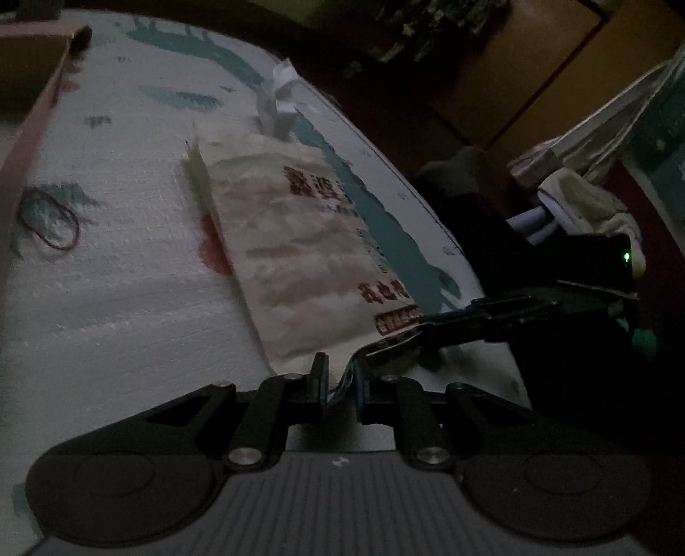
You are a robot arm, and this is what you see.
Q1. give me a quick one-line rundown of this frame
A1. A dim view past a black gripper of a pale paper bag with reddish-brown printing lying on a patterned white surface, with a red loop nearby and cluttered furniture behind.

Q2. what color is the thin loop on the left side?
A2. red

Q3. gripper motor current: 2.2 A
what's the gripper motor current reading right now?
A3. 2.2 A

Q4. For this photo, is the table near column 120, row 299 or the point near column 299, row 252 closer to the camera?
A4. table

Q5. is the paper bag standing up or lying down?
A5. lying flat

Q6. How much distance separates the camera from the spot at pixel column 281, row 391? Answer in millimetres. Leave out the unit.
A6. 93

